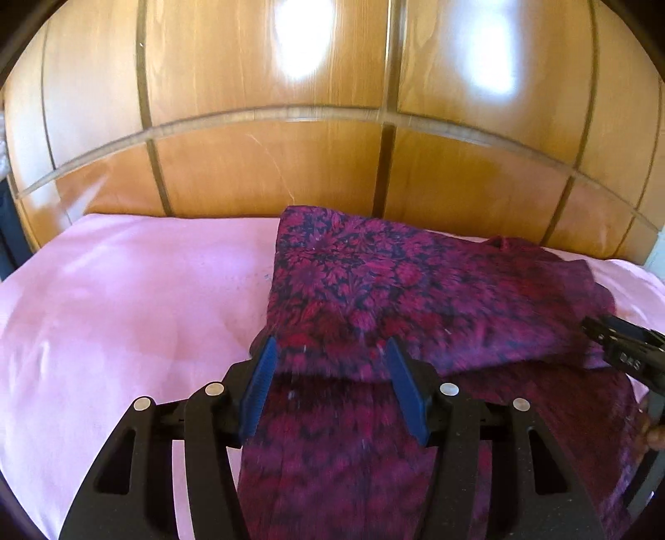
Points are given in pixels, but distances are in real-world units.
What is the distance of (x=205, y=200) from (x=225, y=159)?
0.080 meters

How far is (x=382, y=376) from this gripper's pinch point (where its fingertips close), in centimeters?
4.1

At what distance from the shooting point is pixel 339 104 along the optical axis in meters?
0.281

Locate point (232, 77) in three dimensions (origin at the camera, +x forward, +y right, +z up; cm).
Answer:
(24.8, -13.2, 27.1)

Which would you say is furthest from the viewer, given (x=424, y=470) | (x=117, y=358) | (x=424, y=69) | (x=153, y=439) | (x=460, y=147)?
(x=460, y=147)

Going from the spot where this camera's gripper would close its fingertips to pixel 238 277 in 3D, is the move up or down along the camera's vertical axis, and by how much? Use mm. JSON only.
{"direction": "up", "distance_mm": 35}

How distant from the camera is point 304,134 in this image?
1.016 feet

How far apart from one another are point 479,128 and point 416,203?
162 millimetres

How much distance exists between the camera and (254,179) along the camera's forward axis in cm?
35.3

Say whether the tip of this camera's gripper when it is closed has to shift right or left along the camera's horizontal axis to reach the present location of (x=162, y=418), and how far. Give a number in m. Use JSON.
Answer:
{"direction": "left", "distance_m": 0.058}

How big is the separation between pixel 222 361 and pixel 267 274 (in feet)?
0.338

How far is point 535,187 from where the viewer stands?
325 millimetres

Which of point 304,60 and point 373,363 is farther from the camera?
point 304,60

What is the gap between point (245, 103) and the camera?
27.6 centimetres

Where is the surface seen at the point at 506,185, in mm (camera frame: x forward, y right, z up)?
(334, 290, 152)

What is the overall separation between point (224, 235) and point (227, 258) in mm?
52

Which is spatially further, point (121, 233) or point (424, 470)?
point (121, 233)

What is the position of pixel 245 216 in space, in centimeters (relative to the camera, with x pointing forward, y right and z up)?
(38.8, -13.7, 9.9)

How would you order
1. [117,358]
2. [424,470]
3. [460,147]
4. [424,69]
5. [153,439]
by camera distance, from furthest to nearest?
[460,147], [424,69], [117,358], [424,470], [153,439]

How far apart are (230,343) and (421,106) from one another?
0.359m

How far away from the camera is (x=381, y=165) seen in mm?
338

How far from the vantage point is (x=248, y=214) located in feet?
1.272

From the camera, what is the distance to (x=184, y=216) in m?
0.387

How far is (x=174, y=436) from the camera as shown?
63 mm

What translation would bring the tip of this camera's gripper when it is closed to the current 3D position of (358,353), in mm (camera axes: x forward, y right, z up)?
(10, 15, -8)

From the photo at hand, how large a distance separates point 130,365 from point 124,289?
0.112 meters

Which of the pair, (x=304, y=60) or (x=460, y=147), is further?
(x=460, y=147)
